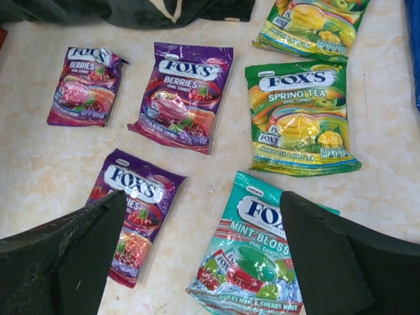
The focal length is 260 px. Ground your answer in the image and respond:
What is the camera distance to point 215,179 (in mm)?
371

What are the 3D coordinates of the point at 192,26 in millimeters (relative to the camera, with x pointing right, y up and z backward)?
(-31, 228, -450)

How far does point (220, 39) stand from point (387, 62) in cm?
24.6

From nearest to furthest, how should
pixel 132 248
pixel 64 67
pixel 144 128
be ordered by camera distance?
pixel 132 248 < pixel 144 128 < pixel 64 67

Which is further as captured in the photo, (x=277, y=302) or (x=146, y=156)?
(x=146, y=156)

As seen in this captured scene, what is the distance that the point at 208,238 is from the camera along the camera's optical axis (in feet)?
1.16

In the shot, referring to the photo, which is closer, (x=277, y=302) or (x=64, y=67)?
(x=277, y=302)

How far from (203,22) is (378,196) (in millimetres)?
378

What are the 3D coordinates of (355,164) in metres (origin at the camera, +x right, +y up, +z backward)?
(0.176, -0.008, -0.311)

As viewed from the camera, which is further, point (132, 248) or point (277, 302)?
point (132, 248)

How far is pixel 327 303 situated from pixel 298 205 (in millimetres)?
42

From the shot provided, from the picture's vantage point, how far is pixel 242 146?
374 mm

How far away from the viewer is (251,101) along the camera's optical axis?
14.37 inches

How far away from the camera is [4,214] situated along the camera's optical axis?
45.2cm

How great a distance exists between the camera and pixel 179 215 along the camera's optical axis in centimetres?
37.2

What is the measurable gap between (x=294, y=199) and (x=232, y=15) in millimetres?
388

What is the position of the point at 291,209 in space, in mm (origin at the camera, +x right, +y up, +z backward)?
(41, -26, -131)

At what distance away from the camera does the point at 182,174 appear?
1.266ft

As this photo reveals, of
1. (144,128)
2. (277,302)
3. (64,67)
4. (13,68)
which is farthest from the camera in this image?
(13,68)

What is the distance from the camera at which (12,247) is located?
0.229ft

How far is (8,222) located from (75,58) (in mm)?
308

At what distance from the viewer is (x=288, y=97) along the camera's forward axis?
341mm

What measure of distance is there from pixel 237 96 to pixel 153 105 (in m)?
0.13
